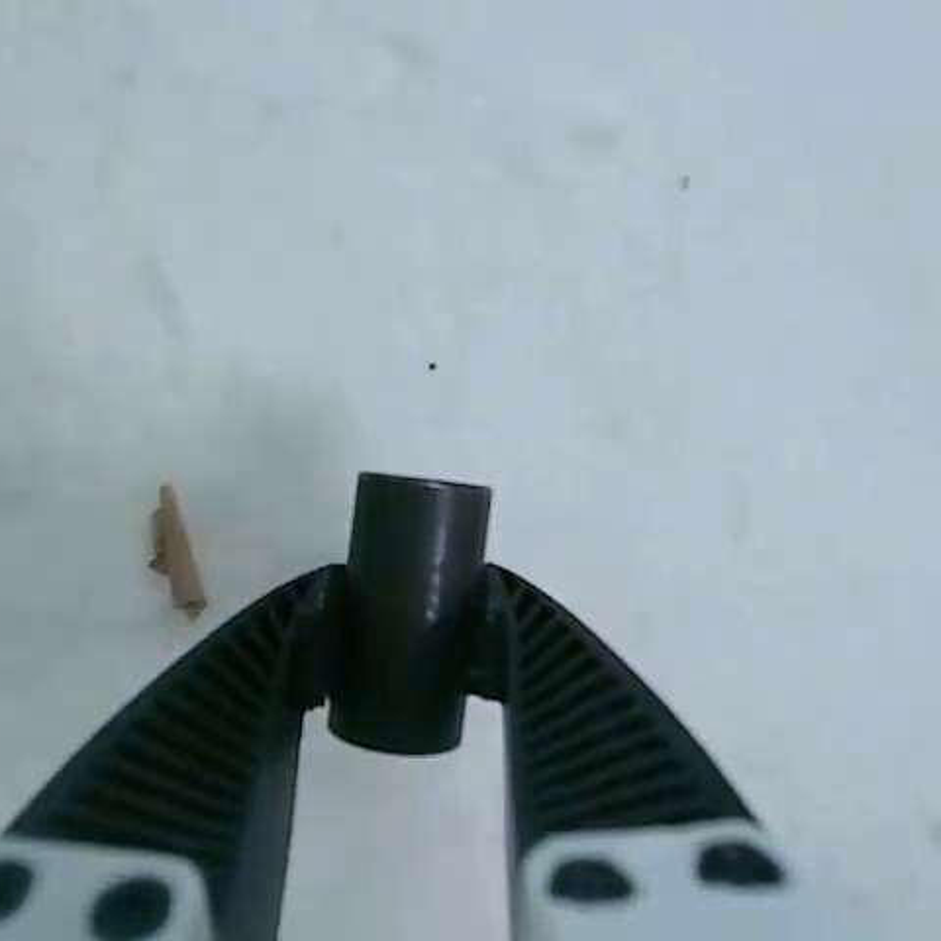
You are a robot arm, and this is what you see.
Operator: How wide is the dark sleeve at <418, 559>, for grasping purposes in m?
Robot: 0.018
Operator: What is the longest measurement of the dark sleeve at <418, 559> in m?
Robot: 0.037
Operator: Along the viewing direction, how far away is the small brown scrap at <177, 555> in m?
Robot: 0.146
